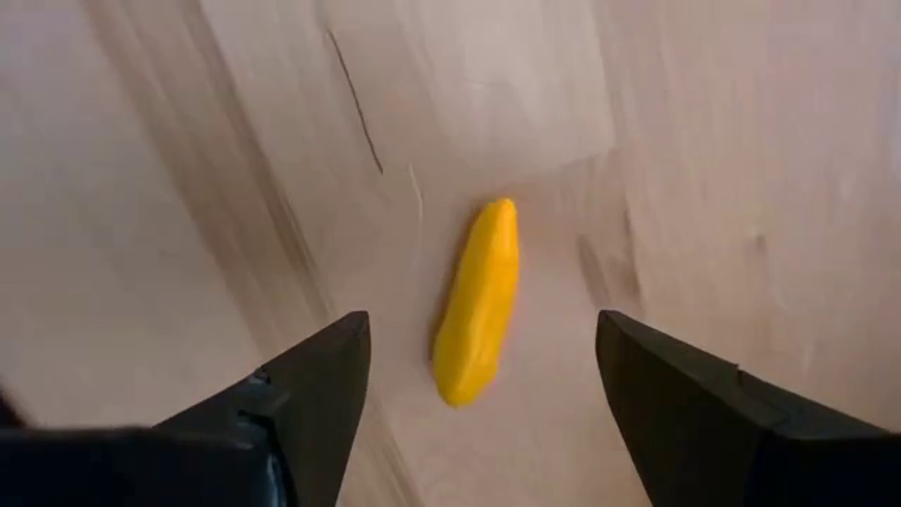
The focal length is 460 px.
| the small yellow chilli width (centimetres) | 1.8 |
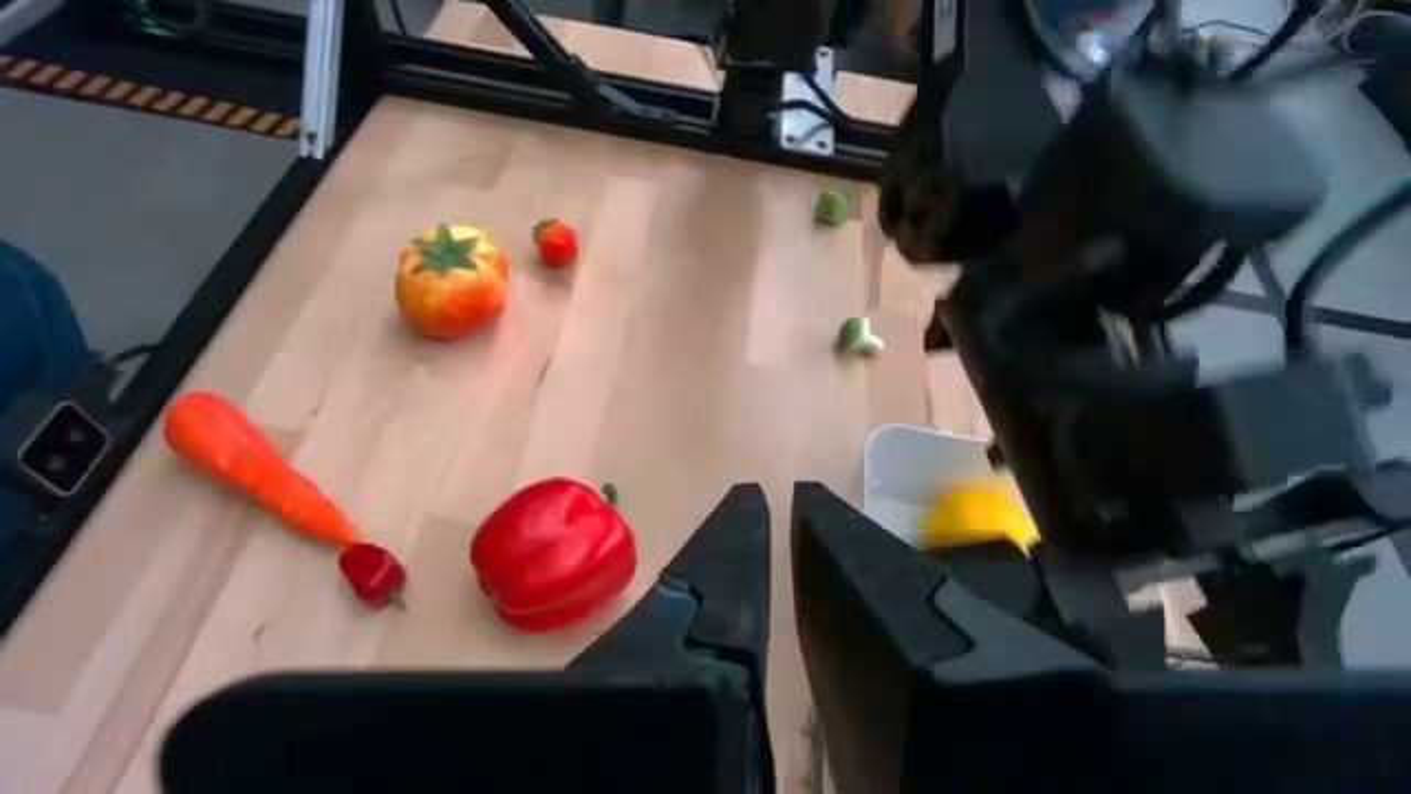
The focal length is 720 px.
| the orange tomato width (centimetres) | 7.3 |
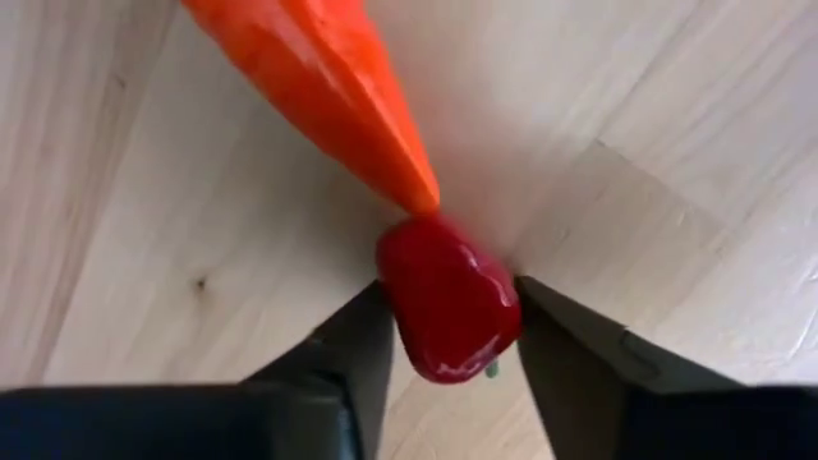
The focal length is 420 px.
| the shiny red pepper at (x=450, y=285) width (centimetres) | 2.5 |
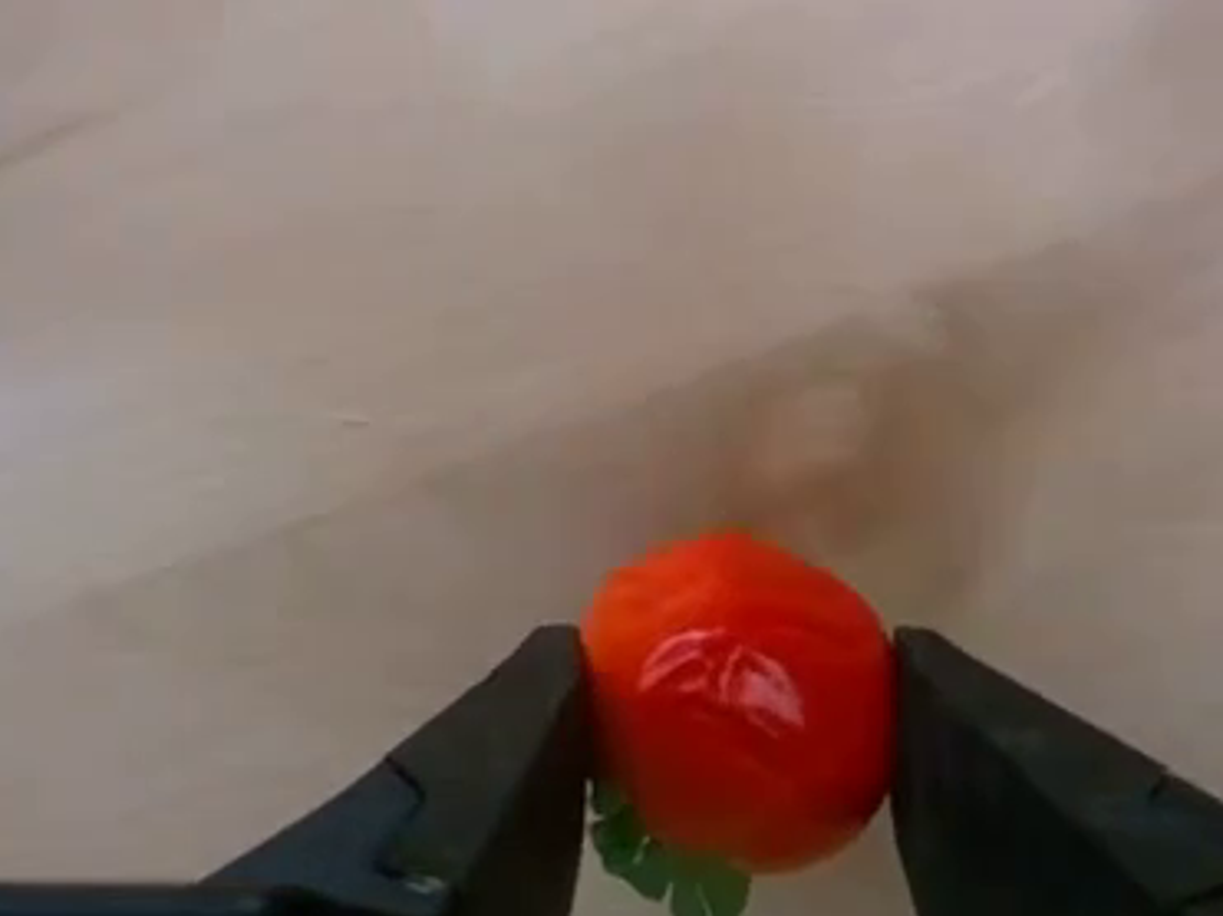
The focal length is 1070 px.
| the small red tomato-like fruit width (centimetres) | 2.7 |
